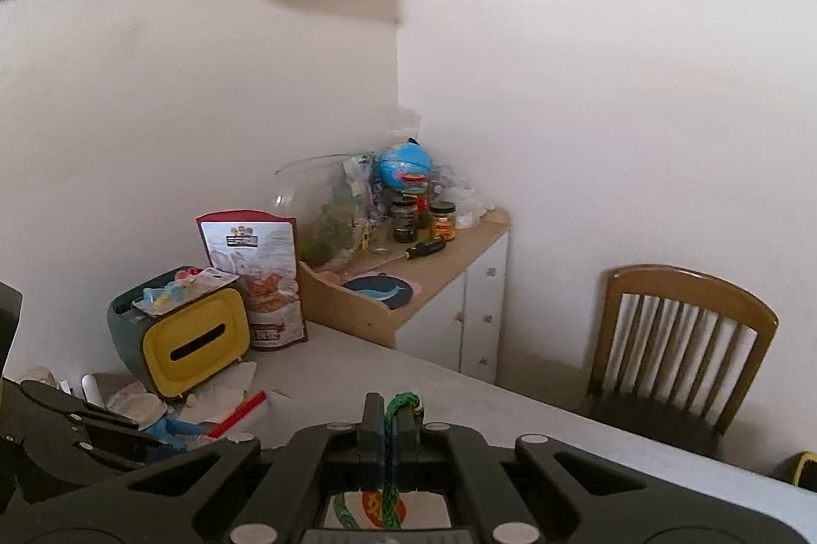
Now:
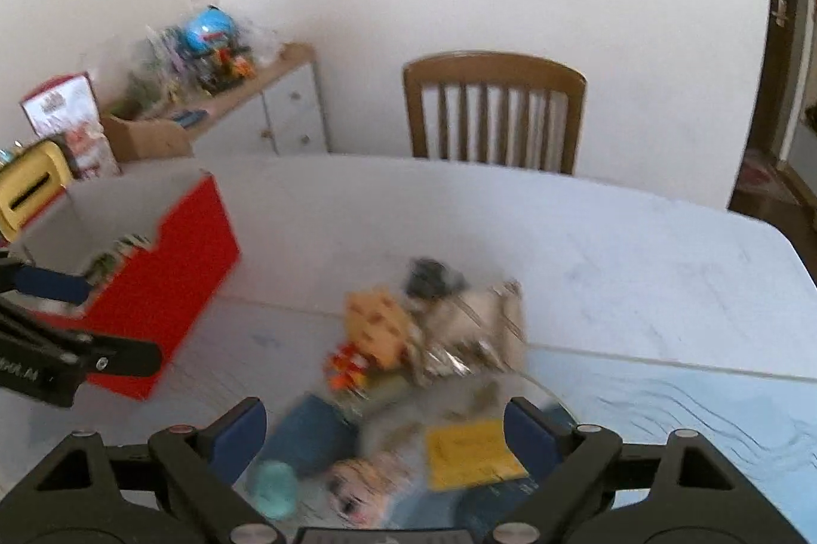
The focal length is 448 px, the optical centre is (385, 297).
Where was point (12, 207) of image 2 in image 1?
[173, 357]
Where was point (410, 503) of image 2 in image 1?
out of view
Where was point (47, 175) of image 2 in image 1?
[222, 327]
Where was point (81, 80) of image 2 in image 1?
[284, 224]
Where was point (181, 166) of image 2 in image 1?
[385, 361]
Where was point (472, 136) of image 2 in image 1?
[654, 350]
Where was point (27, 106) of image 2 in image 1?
[207, 227]
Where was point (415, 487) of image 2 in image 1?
out of view
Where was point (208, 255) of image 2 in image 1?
out of view
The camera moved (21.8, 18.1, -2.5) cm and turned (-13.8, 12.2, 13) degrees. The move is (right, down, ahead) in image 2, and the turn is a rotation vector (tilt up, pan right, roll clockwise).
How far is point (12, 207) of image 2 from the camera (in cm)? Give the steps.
Same point in image 1: (173, 357)
Lens distortion: too large to triangulate
Depth: about 53.7 cm
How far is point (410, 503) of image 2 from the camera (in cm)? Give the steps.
Same point in image 1: out of view, so can't triangulate
Depth: about 26.8 cm
